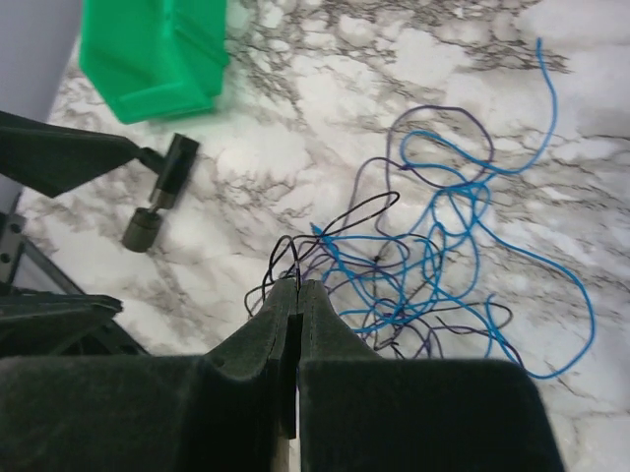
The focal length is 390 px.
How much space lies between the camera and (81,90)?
0.489m

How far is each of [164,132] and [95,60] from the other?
89mm

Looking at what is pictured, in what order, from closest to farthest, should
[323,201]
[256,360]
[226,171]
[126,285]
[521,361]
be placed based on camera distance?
1. [256,360]
2. [521,361]
3. [323,201]
4. [226,171]
5. [126,285]

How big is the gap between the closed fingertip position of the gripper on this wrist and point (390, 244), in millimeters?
163

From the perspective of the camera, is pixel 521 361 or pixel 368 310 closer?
pixel 521 361

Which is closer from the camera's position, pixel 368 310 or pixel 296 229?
pixel 368 310

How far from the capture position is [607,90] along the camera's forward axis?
245 millimetres

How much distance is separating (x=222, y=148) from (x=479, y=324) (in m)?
0.277

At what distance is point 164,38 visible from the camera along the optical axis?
313 millimetres

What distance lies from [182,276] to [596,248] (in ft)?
1.138

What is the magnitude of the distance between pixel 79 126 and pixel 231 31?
0.811 feet

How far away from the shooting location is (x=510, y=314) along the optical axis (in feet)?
0.852

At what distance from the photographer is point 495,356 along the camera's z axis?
26.2cm

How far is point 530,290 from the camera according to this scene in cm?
25.6

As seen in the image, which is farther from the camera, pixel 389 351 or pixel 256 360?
pixel 389 351

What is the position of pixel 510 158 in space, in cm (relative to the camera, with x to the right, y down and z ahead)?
(13.4, -5.5, 26.7)

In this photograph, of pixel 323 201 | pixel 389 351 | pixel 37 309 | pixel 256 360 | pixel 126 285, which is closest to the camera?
pixel 256 360

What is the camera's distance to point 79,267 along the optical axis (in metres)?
0.463

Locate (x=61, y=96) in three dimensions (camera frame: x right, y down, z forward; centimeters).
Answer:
(-34.0, -18.8, 50.7)

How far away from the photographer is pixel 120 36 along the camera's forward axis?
15.43 inches

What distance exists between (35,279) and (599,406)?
0.605 m

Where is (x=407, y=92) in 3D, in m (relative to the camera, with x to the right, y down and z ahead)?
(0.070, -0.114, 0.302)

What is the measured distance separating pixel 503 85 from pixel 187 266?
31.8 cm

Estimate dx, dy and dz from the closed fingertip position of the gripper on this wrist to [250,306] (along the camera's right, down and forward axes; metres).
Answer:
(-0.055, 0.042, 0.202)

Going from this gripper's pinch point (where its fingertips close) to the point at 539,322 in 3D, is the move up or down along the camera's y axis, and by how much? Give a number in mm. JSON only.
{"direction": "down", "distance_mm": 36}

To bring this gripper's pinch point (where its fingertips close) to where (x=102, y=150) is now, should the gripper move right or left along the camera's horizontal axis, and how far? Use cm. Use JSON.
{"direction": "left", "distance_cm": 11.0}

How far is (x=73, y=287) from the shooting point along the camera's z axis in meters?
0.465
